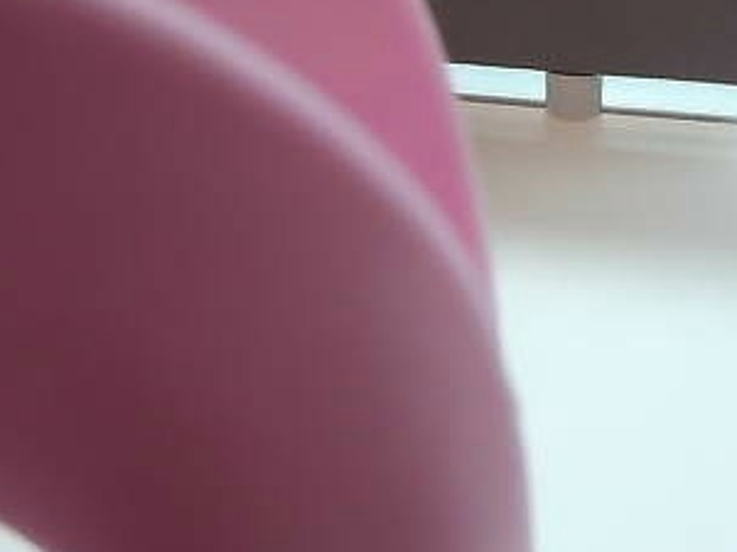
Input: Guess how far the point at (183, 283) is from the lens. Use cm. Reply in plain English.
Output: Relative to the camera, the point at (183, 283) sits at a depth of 6.4 centimetres.
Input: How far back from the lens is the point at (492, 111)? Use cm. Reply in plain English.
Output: The image puts the point at (492, 111) at a depth of 47.0 centimetres.
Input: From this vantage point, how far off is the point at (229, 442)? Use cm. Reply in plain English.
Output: The point at (229, 442) is at a depth of 7.0 centimetres.
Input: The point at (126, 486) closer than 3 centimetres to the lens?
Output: No
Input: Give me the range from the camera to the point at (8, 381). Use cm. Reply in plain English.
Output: Measured from the camera, the point at (8, 381) is 6.7 centimetres away.
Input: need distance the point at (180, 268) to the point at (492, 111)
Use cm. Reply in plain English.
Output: distance from the point at (180, 268) to the point at (492, 111) is roughly 41.7 centimetres
